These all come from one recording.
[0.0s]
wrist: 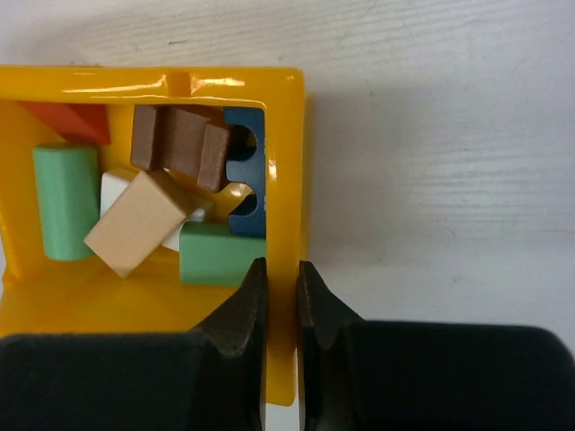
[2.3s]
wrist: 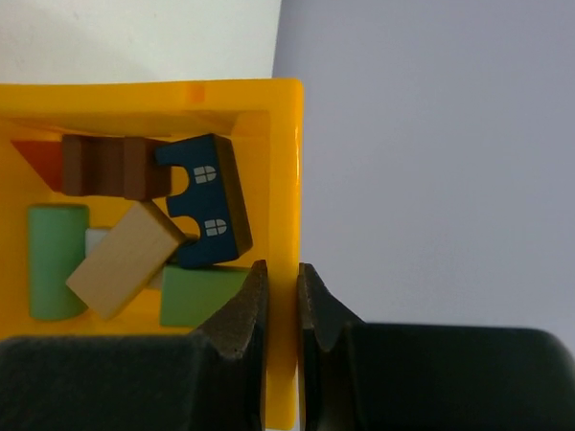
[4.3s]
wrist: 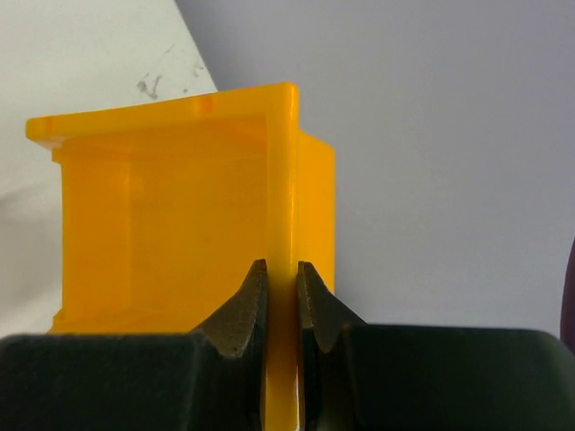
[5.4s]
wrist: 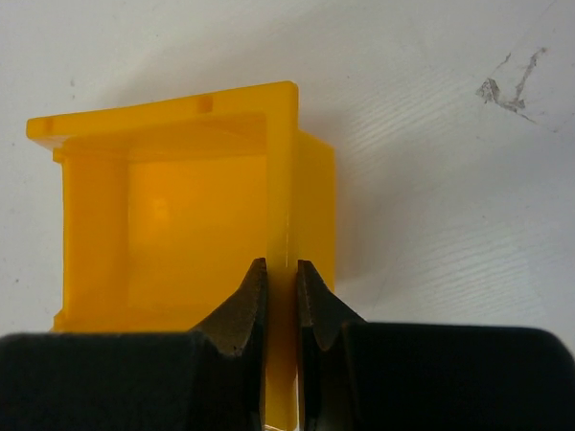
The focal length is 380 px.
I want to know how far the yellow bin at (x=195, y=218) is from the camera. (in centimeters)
22.4

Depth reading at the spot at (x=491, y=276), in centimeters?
19.8

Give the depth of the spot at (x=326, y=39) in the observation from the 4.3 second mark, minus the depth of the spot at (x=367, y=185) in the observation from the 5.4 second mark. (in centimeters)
21.7

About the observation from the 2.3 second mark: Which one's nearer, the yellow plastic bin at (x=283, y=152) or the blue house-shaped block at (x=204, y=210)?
yellow plastic bin

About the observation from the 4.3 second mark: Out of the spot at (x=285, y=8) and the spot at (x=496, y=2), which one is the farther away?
spot at (x=285, y=8)

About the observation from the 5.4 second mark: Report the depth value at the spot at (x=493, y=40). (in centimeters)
18.2

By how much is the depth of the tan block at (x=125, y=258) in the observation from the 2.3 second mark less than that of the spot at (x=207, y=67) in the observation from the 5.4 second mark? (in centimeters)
6.3

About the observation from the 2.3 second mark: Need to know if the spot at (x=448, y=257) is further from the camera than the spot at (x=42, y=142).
Yes.

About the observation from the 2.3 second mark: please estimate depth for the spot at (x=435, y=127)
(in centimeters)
50.4

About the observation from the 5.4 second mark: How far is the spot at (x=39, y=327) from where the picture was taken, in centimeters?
29.9

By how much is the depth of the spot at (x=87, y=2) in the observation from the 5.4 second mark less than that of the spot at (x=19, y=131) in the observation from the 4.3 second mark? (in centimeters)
5.4

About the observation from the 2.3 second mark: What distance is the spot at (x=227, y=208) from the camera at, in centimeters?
15.6

